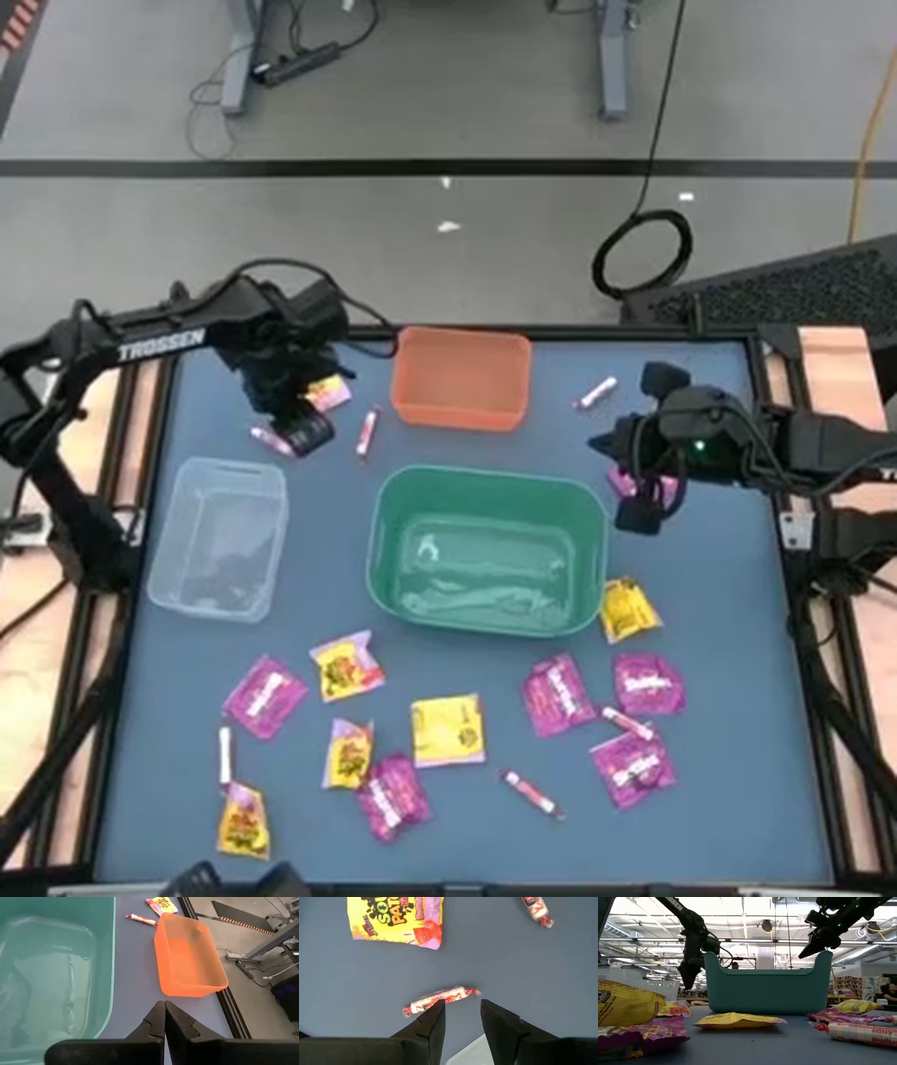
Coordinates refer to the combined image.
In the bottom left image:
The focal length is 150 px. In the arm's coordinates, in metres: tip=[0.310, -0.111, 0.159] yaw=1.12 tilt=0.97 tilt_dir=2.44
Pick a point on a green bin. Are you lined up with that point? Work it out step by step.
Green bin: pixel (56, 976)
Going straight down, the gripper lands at: (122, 1045)
Gap right in the picture ≈ -0.123 m
Gap up in the picture ≈ 0.098 m
Picture right, in the arm's axes = (cos(yaw), sin(yaw)) = (cos(1.12), sin(1.12)) = (0.436, 0.900)
Picture up, in the arm's axes = (-sin(yaw), cos(yaw)) = (-0.900, 0.436)
Move = gap right · picture right + gap up · picture up = -0.123 · (0.436, 0.900) + 0.098 · (-0.900, 0.436) = (-0.142, -0.068) m
New position = tip + move = (0.310, -0.111) + (-0.142, -0.068) = (0.168, -0.179) m
Length of the move = √((-0.142)² + (-0.068)²) = 0.157 m
Lined up (within 0.02 m)? 0.157 ≥ 0.02, so no
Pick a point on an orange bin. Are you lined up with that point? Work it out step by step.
Orange bin: pixel (186, 958)
Going straight down, the gripper lands at: (122, 1045)
Gap right in the picture ≈ 0.144 m
Gap up in the picture ≈ 0.220 m
Picture right, in the arm's axes = (cos(yaw), sin(yaw)) = (cos(1.12), sin(1.12)) = (0.436, 0.900)
Picture up, in the arm's axes = (-sin(yaw), cos(yaw)) = (-0.900, 0.436)
Move = gap right · picture right + gap up · picture up = 0.144 · (0.436, 0.900) + 0.220 · (-0.900, 0.436) = (-0.135, 0.226) m
New position = tip + move = (0.310, -0.111) + (-0.135, 0.226) = (0.175, 0.115) m
Length of the move = √((-0.135)² + 0.226²) = 0.263 m
Lined up (within 0.02 m)? 0.263 ≥ 0.02, so no
